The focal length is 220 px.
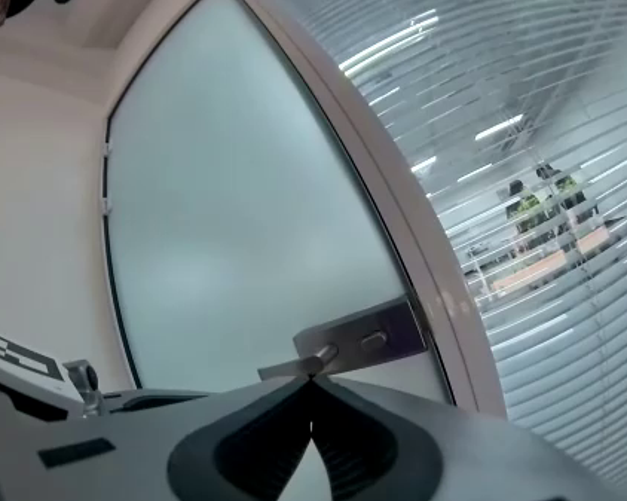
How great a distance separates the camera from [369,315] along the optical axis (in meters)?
0.257

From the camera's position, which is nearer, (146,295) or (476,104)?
(476,104)

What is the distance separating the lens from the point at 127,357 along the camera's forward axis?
0.598 m

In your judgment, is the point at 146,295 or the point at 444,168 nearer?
the point at 444,168

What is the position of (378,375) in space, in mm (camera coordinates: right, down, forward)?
(84, 162, 262)

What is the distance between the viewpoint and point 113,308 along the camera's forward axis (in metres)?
0.636

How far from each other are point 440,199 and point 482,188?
5.2cm

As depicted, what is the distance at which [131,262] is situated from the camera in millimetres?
580

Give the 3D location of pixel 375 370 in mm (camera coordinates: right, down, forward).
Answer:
(80, 156, 264)

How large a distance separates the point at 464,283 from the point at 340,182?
0.643 ft

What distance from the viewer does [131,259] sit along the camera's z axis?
58.1 centimetres

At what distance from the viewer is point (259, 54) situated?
382 mm

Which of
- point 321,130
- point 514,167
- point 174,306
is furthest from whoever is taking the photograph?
point 174,306

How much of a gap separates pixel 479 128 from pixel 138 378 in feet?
3.407

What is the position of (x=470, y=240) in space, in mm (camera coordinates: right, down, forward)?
(176, -13, 222)

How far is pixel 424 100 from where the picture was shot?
0.245 m

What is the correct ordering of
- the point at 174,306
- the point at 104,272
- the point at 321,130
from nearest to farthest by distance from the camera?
the point at 321,130 < the point at 174,306 < the point at 104,272

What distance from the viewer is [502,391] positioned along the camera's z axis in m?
0.181

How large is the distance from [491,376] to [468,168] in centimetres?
23.8

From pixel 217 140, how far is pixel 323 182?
264 millimetres

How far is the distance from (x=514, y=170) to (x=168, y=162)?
680 millimetres

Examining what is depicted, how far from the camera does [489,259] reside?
21.3cm
